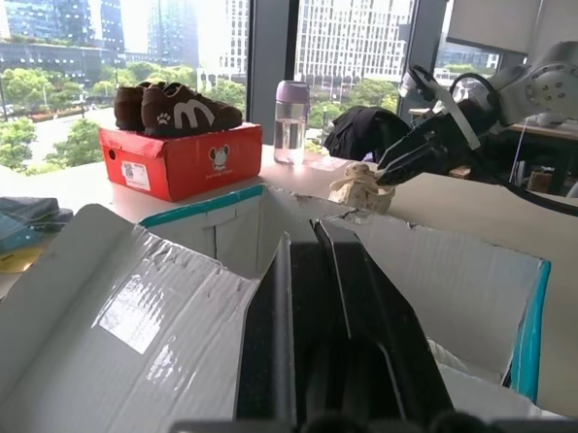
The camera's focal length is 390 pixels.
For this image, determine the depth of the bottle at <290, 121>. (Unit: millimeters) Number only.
743
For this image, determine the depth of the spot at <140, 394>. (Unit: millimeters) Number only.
137
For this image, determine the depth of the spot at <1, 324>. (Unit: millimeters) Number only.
157
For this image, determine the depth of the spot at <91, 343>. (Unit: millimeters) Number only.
158
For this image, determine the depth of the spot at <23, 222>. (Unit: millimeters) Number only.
394
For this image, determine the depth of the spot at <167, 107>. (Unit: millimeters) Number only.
515
